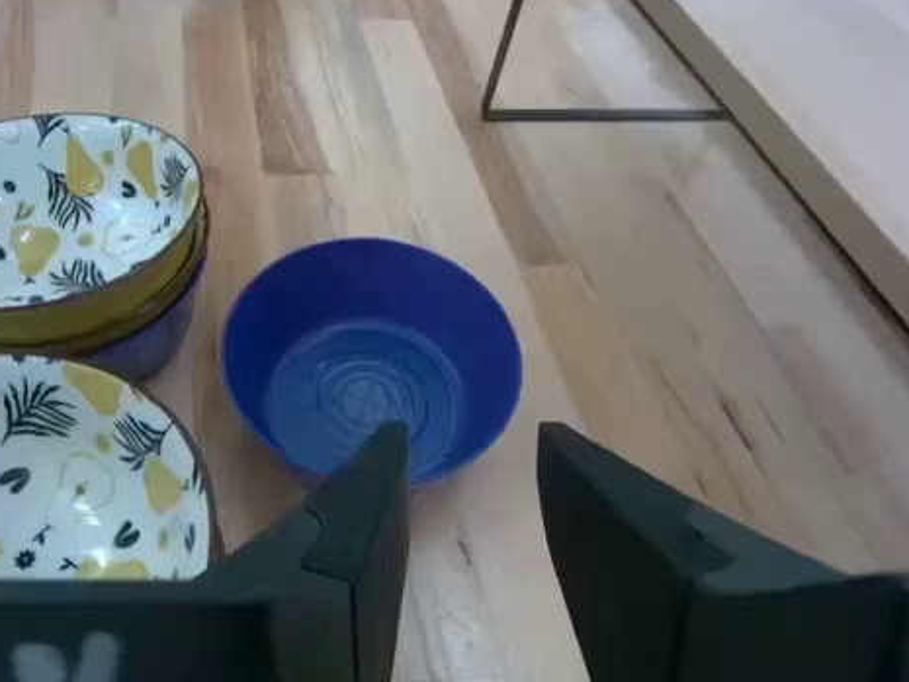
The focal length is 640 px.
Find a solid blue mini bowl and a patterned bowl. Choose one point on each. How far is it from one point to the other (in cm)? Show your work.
Solid blue mini bowl: pixel (368, 333), depth ≈ 30.9 cm
Patterned bowl: pixel (22, 233), depth ≈ 28.3 cm
Gap across the image ≈ 16.0 cm
Depth gap = 30.9 − 28.3 = 2.6 cm
Total distance = √(gap across the image² + depth gap²) = √(16.0² + 2.6²) = 16.2 cm
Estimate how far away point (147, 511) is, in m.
0.201
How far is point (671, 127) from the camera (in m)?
0.477
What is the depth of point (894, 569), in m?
0.281
